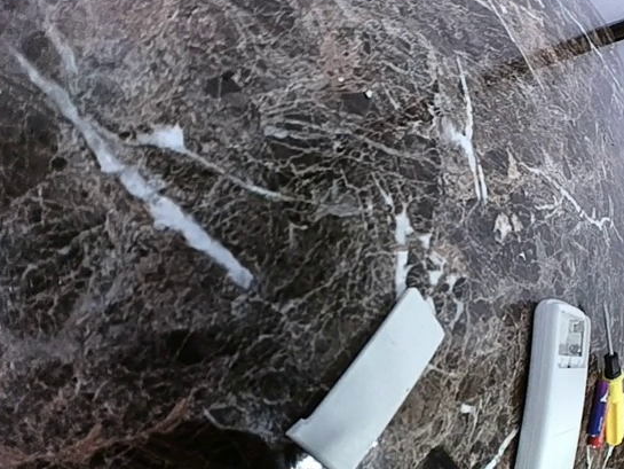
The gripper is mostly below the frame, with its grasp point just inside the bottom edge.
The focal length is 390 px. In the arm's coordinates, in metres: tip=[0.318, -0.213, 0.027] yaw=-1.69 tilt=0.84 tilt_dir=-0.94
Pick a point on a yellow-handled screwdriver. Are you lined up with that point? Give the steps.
Yellow-handled screwdriver: at (613, 369)
Where the gripper would land, going straight down: (328, 454)
Gap right in the picture ≈ 0.255 m
Gap up in the picture ≈ -0.016 m (as if seen from straight overhead; perspective puts the point's pixel above the landing spot)
Picture right, in the arm's axes = (cos(yaw), sin(yaw)) = (cos(-1.69), sin(-1.69)) = (-0.119, -0.993)
Picture up, in the arm's axes = (-sin(yaw), cos(yaw)) = (0.993, -0.119)
Move = gap right × picture right + gap up × picture up = 0.255 × (-0.119, -0.993) + (-0.016) × (0.993, -0.119) = (-0.046, -0.251) m
Target = tip + move = (0.318, -0.213) + (-0.046, -0.251) = (0.272, -0.464) m
Distance to move = √((-0.046)² + (-0.251)²) = 0.255 m
Lined up (within 0.02 m)? 0.255 ≥ 0.02, so no
